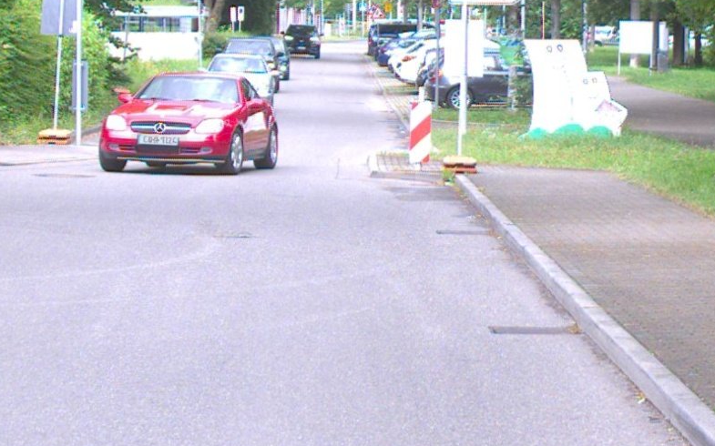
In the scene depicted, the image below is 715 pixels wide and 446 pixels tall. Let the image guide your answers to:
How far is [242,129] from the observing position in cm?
3917

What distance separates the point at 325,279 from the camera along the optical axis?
21.8 metres

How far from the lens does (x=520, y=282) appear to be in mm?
21548

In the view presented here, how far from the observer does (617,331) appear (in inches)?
676

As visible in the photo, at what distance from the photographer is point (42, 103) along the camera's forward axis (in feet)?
158

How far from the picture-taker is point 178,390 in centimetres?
1466

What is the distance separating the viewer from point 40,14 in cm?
4784
